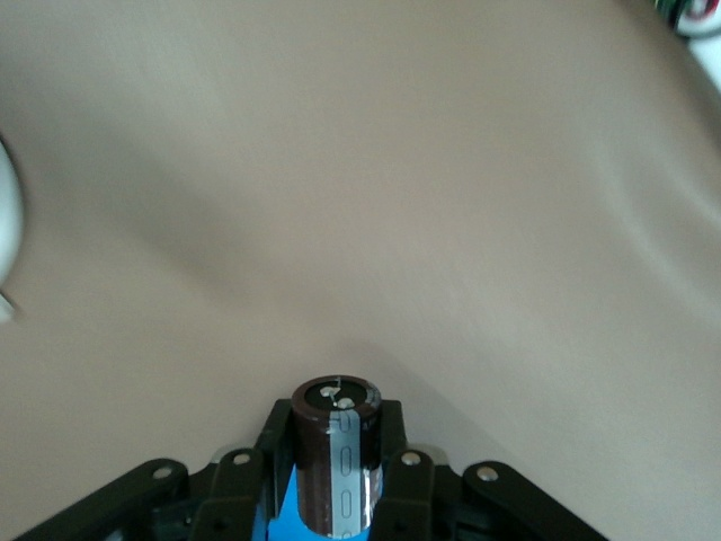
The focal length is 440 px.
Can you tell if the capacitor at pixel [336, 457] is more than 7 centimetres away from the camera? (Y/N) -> Y.
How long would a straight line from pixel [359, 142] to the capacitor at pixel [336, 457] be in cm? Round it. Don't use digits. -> Twenty-one centimetres.
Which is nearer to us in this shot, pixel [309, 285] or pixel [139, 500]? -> Pixel [139, 500].
